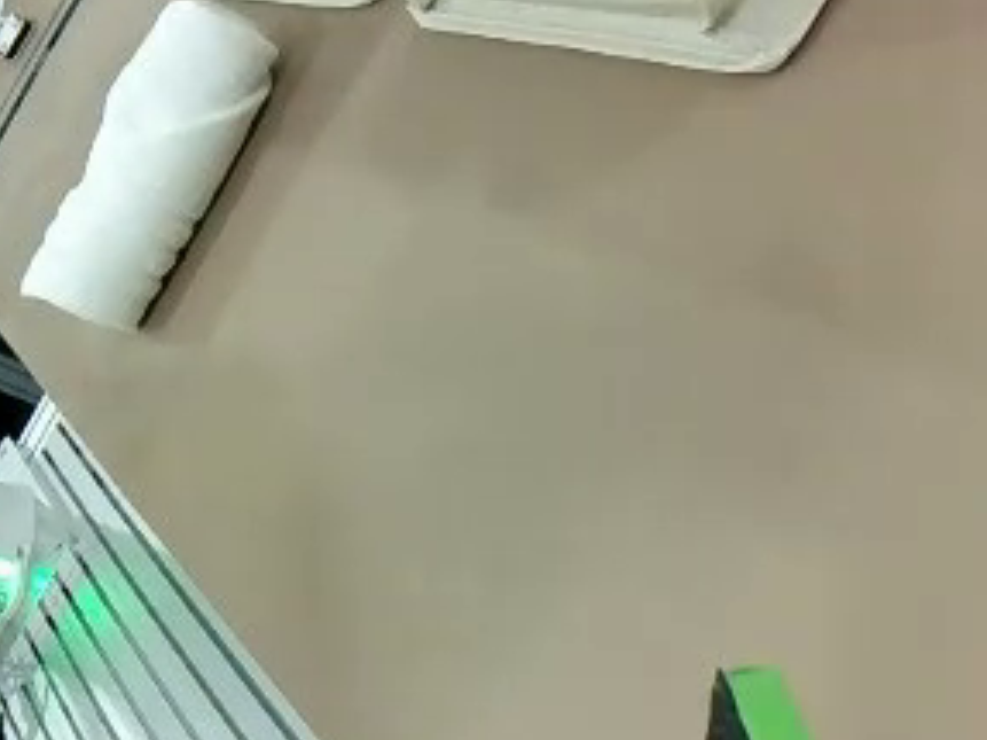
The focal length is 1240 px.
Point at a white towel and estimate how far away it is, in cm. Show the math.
Position in the image: (187, 98)
Opposite edges: (72, 311), (231, 13)
Size in the image = sqrt((231 - 72)^2 + (311 - 13)^2) = 338 px
Real size: about 20.7 cm
Depth = focal length * real size / size in the image = 1240 * 20.7 / 338 = 75.9 cm
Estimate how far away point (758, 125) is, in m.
0.45
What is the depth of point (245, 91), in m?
0.74
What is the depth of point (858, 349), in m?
0.39
